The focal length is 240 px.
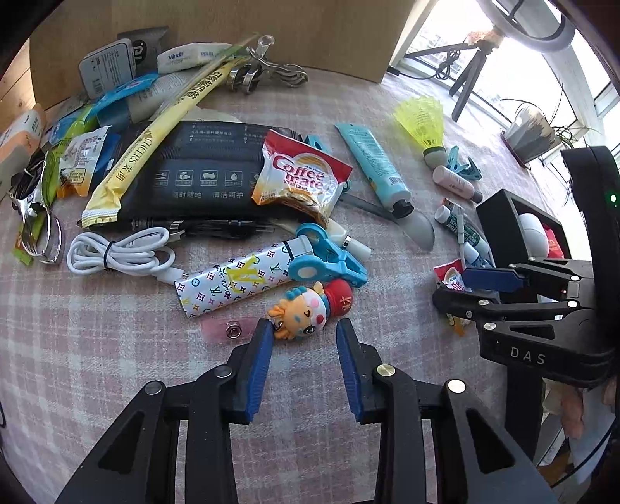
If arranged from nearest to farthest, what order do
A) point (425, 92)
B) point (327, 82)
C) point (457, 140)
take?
point (327, 82) → point (457, 140) → point (425, 92)

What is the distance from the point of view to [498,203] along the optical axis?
0.187m

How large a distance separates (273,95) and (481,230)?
0.869 feet

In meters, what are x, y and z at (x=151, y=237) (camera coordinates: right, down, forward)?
(-0.086, -0.014, 0.112)

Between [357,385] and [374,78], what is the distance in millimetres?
366

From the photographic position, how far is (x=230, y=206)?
128 mm

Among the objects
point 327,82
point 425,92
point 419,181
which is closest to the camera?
point 419,181

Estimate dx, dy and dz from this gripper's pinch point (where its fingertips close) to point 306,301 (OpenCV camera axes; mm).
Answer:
(0, -16, -12)

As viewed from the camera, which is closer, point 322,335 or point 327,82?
point 322,335

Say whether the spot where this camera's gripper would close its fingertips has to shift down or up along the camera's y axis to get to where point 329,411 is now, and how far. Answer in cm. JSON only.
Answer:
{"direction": "down", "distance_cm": 5.4}

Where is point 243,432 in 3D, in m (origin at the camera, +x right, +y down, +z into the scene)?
(-0.035, 0.096, 0.106)

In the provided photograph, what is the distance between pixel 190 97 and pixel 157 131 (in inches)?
1.87

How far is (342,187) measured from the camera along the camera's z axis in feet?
0.510

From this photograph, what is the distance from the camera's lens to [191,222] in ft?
0.412

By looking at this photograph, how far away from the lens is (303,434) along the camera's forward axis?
0.113 metres

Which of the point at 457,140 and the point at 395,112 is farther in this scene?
the point at 457,140

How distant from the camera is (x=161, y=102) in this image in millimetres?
142

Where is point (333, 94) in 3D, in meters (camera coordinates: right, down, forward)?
(0.032, -0.193, 0.221)

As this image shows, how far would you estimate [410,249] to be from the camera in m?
0.172

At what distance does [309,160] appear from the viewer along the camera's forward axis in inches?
5.83

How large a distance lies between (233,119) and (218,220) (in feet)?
0.336

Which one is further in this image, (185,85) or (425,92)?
(425,92)

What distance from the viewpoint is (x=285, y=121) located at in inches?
7.30

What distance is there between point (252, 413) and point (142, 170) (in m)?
0.139

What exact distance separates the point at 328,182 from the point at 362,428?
0.162 meters

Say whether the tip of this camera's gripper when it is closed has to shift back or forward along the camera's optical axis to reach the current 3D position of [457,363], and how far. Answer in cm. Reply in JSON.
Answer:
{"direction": "forward", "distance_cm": 2.2}

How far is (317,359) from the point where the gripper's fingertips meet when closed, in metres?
0.023
